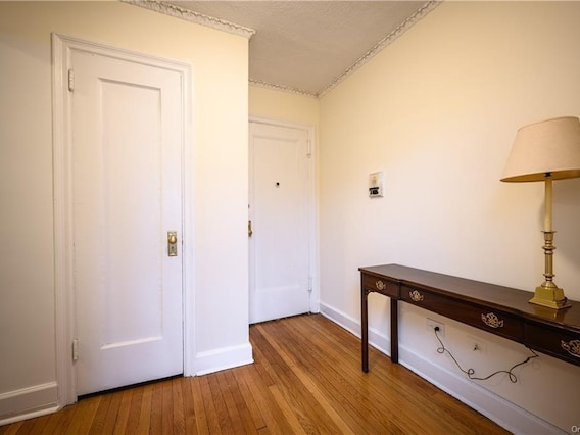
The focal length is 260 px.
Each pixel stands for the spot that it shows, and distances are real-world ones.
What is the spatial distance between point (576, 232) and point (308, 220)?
2223mm

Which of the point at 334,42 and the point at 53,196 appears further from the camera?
the point at 334,42

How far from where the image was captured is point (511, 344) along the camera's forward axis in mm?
1398

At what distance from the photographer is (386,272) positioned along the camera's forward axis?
5.99ft

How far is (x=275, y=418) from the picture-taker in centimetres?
151

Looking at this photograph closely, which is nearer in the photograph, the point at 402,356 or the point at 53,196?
the point at 53,196

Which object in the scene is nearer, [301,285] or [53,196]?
[53,196]

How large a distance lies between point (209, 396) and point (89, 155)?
5.62 feet

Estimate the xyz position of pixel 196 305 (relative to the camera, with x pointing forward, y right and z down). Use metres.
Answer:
(1.94, -0.68, 0.64)

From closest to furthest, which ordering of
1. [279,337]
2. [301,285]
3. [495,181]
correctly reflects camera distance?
[495,181], [279,337], [301,285]

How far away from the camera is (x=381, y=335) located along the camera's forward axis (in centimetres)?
224

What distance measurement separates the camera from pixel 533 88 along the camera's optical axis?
1.31 m

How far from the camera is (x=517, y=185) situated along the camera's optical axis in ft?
4.54

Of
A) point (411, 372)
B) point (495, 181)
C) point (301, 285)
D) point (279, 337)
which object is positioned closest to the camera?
point (495, 181)

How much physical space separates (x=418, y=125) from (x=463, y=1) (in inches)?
29.1

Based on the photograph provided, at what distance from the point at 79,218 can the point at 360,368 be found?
7.19 ft

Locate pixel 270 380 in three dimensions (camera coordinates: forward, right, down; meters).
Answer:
(1.86, -0.14, 1.15)

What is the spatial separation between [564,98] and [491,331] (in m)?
1.14

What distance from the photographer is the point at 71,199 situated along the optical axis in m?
1.66

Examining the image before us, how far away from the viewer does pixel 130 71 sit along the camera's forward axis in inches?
70.1

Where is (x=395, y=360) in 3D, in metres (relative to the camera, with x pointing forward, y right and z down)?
(2.04, 0.83, 1.12)

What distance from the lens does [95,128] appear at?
1704 millimetres

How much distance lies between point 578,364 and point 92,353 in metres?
2.44
